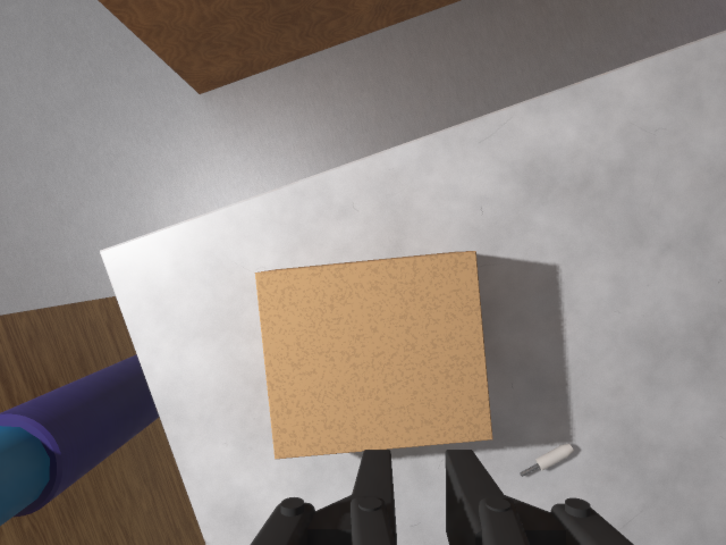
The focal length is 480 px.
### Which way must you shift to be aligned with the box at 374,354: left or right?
Left.

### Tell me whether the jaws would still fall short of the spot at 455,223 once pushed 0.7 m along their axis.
No.

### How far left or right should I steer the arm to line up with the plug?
0.137 m right.

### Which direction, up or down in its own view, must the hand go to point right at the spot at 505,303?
Up.

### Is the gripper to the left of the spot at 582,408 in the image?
Yes.

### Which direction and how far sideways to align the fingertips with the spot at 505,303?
0.100 m right.

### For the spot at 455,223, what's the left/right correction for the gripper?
0.057 m right.

